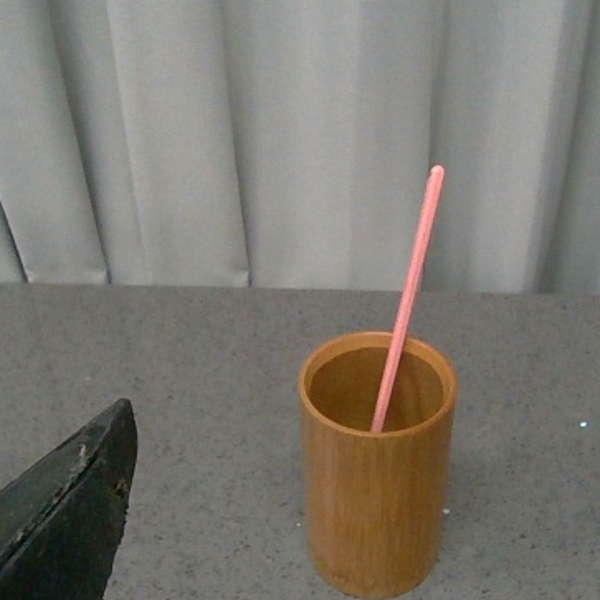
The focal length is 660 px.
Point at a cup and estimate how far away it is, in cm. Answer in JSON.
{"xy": [374, 483], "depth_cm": 32.3}
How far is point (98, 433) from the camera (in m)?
0.088
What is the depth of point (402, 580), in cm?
36.8
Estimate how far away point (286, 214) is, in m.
0.632
